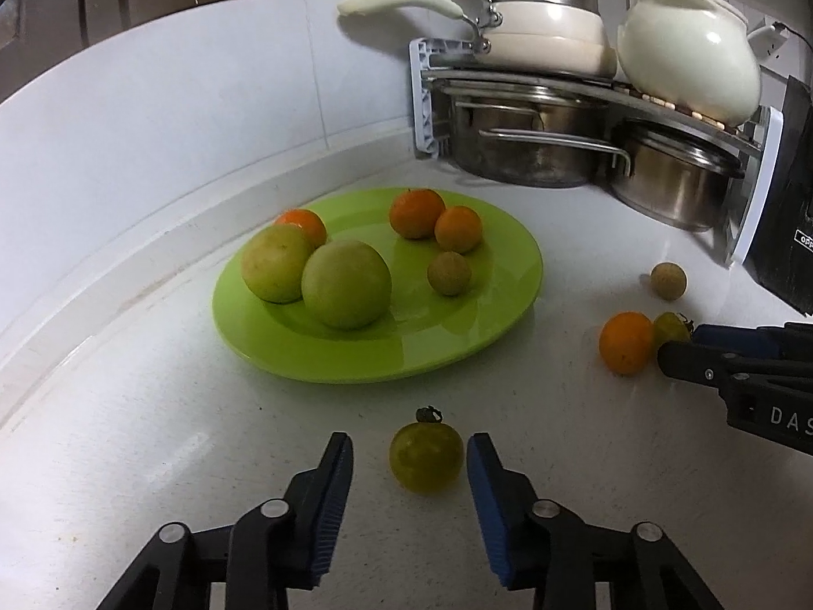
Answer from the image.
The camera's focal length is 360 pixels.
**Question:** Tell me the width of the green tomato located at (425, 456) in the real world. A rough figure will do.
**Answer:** 3 cm

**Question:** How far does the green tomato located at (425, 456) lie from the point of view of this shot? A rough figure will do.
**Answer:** 13 cm

